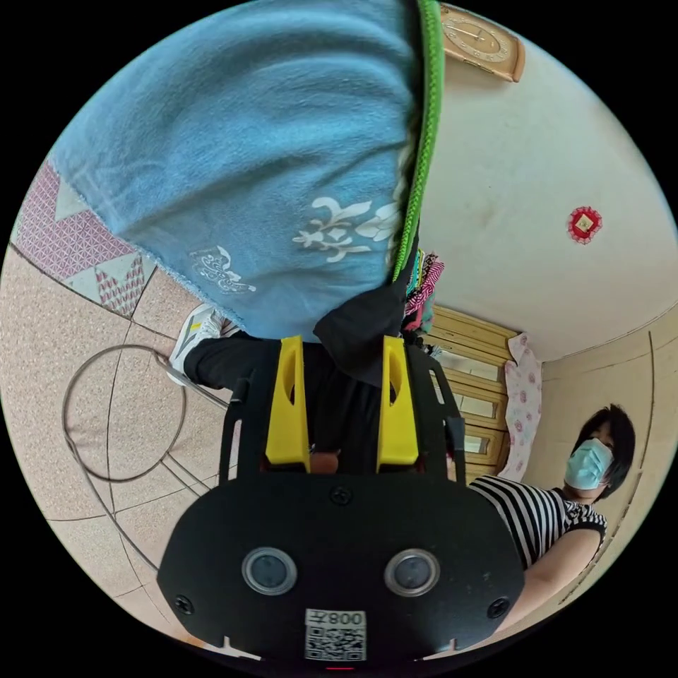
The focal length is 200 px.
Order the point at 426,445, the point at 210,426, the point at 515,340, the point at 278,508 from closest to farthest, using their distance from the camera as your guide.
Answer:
the point at 278,508
the point at 426,445
the point at 210,426
the point at 515,340

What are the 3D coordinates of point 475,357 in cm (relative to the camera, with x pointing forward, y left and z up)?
(152.2, -116.5, -10.1)

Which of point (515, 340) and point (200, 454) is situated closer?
point (200, 454)

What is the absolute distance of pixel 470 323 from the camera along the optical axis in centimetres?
158.8

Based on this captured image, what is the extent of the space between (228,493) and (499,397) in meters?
2.068

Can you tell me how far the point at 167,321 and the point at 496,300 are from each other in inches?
77.74

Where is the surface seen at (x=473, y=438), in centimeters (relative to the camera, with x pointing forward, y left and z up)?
(142.4, -115.2, -81.5)

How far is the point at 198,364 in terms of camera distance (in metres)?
0.401

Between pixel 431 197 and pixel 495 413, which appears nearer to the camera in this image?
pixel 431 197

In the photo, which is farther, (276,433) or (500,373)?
(500,373)

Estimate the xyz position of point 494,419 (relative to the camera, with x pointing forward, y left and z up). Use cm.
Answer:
(141.9, -137.1, -65.7)

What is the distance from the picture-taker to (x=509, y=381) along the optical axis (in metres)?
1.415

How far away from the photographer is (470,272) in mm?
1152

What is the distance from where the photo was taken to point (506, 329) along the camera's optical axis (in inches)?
61.53

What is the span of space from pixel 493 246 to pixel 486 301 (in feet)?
2.044

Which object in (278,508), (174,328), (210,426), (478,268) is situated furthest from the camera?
(478,268)

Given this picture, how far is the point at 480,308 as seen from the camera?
4.916ft

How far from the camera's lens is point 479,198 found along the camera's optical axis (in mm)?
646

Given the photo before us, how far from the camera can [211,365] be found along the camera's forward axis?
0.384 metres

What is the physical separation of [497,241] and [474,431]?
4.884 ft

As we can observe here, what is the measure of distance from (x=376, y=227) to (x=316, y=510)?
13.0 cm

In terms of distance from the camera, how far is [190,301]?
492 mm
